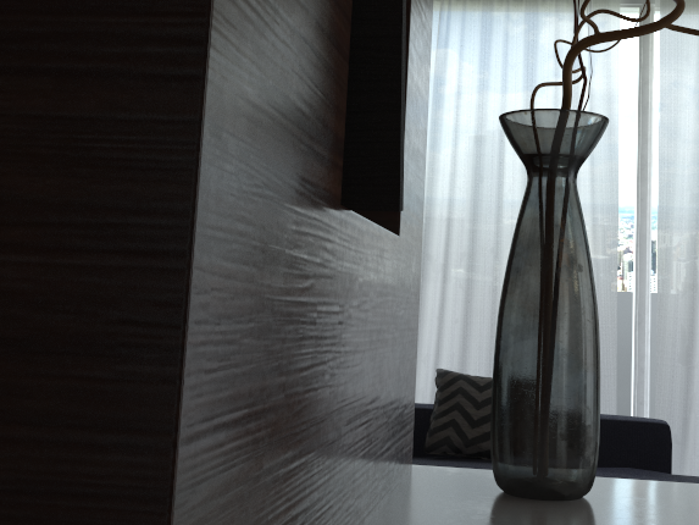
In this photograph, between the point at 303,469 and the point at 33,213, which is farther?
the point at 303,469

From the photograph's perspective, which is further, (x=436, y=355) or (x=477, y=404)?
(x=436, y=355)

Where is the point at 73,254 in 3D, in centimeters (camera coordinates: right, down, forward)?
(-10, 0, 40)

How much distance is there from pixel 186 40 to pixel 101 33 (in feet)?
0.11

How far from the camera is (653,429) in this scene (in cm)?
449

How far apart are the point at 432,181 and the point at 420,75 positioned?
428 centimetres

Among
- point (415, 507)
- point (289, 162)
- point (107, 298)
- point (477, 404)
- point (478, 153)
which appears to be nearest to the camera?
point (107, 298)

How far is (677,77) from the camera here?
5.11 metres

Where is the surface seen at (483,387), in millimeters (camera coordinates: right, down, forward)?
(563, 519, 4565)

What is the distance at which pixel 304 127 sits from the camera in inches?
21.9

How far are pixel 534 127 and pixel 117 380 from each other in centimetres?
412

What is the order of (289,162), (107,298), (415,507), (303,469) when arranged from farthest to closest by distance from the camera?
(415,507)
(303,469)
(289,162)
(107,298)

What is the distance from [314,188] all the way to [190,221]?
199mm

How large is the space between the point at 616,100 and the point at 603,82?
115mm

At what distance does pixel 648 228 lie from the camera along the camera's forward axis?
17.2ft

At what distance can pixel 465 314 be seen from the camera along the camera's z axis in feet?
17.3

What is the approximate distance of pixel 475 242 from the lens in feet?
17.3

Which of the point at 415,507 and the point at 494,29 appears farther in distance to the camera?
the point at 494,29

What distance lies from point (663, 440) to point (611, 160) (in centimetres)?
142

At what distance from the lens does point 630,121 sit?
5302 millimetres

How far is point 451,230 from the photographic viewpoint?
533 centimetres

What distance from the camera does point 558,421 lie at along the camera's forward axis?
7.28 metres

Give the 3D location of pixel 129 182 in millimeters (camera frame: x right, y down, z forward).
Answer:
(-80, -30, 399)
